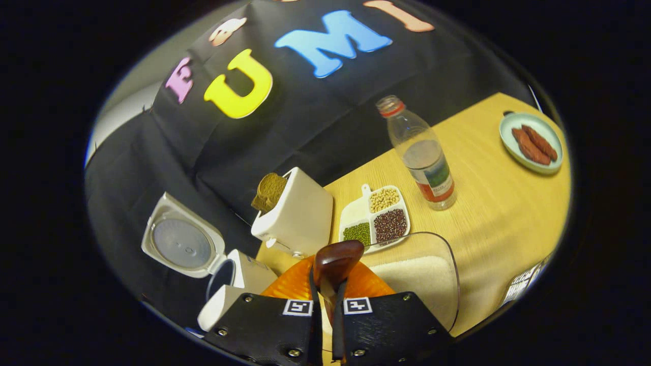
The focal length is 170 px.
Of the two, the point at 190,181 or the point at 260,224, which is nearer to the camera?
the point at 260,224

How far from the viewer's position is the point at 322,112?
0.552m

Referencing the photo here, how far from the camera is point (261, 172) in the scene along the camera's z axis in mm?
699

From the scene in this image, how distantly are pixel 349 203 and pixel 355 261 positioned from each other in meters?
0.365

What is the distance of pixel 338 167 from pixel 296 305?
0.655 metres

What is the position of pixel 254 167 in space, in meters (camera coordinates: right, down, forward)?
(-0.325, -0.097, 0.685)

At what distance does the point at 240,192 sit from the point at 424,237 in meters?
0.803

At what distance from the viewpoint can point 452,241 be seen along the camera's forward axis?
192 mm

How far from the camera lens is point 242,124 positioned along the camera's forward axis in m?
0.572

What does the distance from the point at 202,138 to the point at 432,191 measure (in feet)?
2.904

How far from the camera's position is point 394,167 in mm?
436

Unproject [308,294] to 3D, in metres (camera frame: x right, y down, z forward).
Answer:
(-0.011, 0.073, 0.077)

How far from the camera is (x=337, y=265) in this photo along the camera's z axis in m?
0.082

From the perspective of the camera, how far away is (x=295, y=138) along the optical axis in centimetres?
61.7

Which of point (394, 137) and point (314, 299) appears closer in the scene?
point (314, 299)

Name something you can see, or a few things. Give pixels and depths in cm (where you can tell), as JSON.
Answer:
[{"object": "wooden spoon", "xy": [333, 264], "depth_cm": 8.2}, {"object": "toaster", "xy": [297, 216], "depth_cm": 36.3}, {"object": "open rice cooker", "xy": [222, 281]}]

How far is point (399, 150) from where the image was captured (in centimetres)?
19.9
